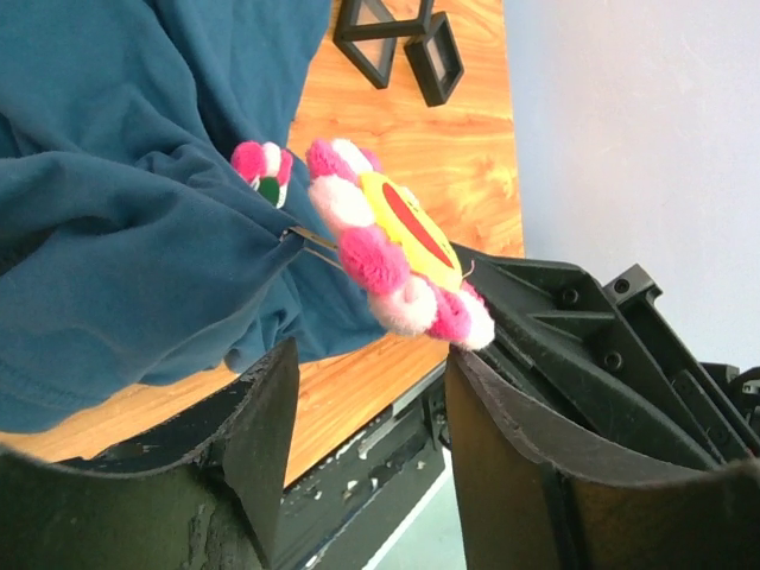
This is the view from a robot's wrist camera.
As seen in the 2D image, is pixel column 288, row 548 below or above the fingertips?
below
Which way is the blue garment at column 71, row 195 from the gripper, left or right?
left
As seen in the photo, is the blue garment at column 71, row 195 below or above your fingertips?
above
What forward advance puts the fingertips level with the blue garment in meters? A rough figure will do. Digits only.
0.06
